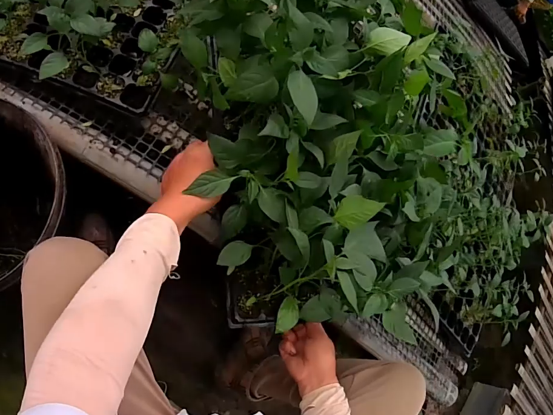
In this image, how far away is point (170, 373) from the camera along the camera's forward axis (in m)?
0.758

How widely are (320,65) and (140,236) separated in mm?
271

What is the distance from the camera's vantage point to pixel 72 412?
0.204m

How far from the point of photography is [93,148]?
536mm

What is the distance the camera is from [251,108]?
0.581 meters

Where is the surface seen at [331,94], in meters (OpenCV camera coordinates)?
(0.081, -0.156, 0.498)

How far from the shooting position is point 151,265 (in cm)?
34.3

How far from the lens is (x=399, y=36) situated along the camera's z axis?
42.8cm

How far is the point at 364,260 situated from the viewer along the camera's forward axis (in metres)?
0.416

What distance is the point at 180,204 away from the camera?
396mm

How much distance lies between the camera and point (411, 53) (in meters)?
0.453

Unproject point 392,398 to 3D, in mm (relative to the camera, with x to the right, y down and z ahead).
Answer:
(203, 289, 522)

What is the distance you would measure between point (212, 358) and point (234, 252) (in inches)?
18.56

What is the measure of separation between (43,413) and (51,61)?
1.283ft

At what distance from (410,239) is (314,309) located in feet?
0.579

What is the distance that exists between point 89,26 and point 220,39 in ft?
0.554

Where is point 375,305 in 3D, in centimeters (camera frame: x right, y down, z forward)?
(12.3, 11.1, 42.8)

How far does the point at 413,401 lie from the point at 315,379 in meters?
0.191
